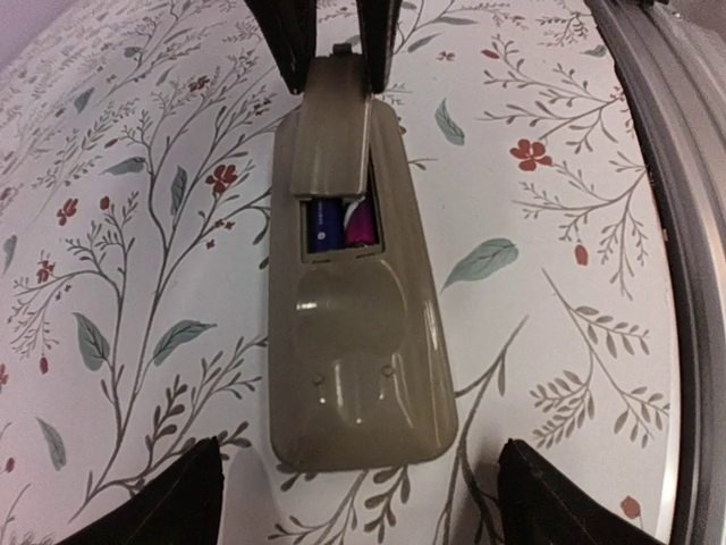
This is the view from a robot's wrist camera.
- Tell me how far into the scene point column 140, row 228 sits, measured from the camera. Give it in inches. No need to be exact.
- 6in.
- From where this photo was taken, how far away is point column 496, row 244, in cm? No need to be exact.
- 13cm.
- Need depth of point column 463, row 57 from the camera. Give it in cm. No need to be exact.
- 18cm.
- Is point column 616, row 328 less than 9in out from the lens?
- Yes.
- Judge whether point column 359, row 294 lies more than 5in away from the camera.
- No.
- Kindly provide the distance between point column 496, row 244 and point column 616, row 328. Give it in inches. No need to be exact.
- 2in.
